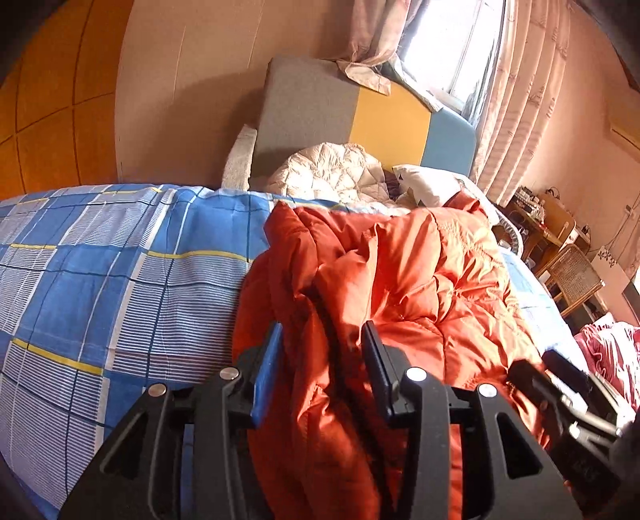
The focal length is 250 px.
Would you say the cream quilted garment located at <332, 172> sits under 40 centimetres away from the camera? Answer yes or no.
No.

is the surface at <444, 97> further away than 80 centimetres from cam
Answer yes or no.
Yes.

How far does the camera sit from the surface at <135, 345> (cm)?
16.4 centimetres.

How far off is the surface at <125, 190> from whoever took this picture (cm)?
32.0 centimetres.

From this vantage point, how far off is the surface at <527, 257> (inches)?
50.2 inches.

